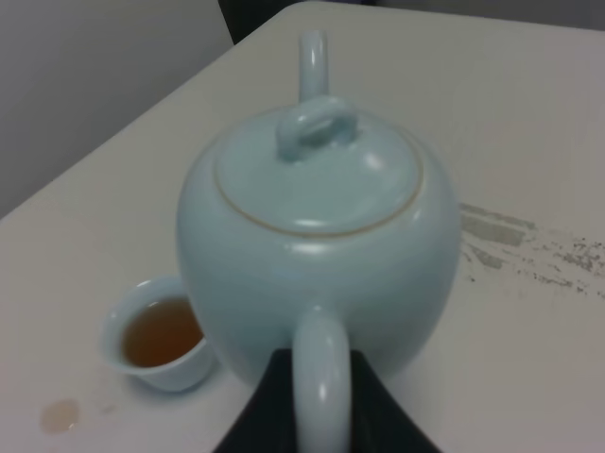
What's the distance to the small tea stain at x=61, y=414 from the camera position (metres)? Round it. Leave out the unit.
0.29
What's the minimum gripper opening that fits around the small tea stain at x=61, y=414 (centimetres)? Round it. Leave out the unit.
2
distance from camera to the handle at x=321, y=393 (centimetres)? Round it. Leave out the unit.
9
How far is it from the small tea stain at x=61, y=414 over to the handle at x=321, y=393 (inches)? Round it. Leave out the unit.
10
